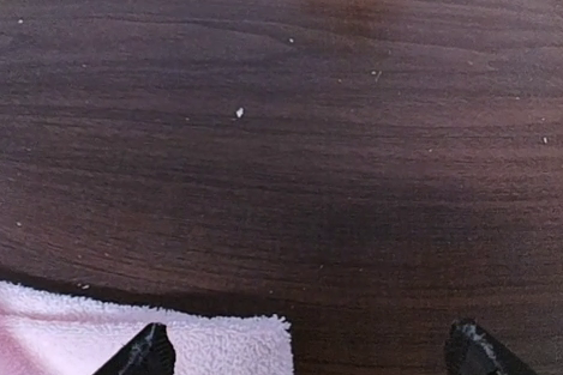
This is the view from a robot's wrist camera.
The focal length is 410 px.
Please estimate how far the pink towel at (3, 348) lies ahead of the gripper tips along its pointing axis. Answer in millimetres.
Estimated 13 millimetres.
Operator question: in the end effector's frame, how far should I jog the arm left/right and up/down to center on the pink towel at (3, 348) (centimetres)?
The in-plane displacement from the gripper axis to the pink towel at (3, 348) amounts to 13.1 centimetres to the left and 4.9 centimetres down.
